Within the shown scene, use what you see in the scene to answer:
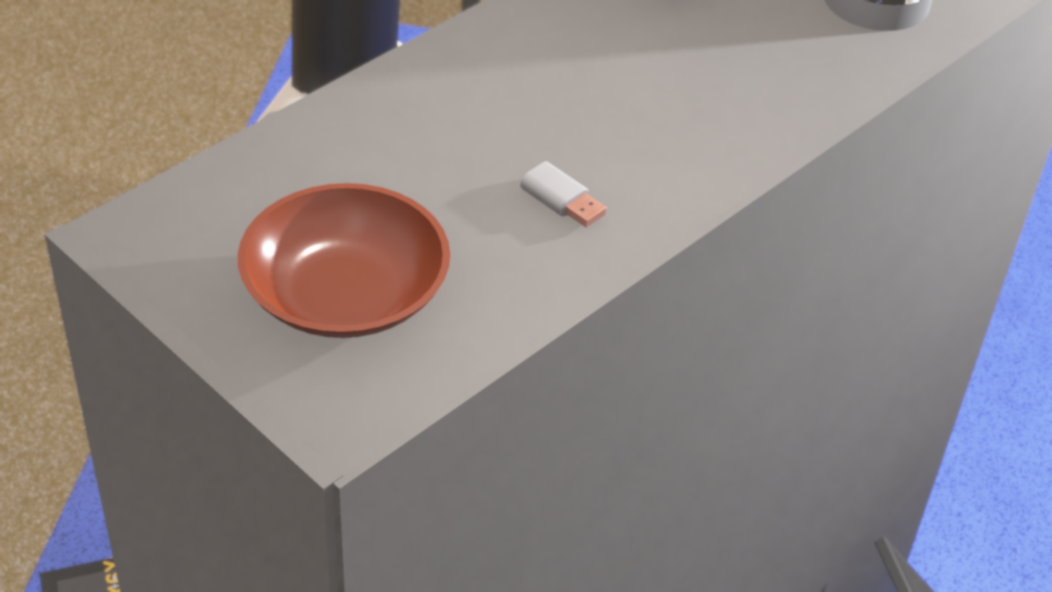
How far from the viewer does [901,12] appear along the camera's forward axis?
32.04 inches

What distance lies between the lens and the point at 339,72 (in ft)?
4.169

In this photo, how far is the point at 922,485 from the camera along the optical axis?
117.6 centimetres

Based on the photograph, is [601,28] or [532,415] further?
[601,28]

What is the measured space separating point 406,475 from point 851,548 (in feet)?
1.842

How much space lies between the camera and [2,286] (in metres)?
2.716

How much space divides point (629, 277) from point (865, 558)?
547 mm

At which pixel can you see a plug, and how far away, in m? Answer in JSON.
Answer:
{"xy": [562, 194], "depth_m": 0.716}

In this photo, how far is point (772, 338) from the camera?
833 millimetres

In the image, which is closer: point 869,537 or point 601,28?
point 601,28

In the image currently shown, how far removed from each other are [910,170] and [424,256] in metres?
0.281

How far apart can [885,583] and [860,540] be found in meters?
0.125

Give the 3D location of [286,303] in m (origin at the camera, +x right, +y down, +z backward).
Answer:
(-0.093, 0.003, -0.670)

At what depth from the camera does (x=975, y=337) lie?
107.5 cm

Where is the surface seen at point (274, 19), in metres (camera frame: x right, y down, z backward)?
(-0.472, -0.518, -3.231)

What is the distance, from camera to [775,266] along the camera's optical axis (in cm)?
78.7

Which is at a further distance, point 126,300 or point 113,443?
point 113,443

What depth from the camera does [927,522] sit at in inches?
52.70
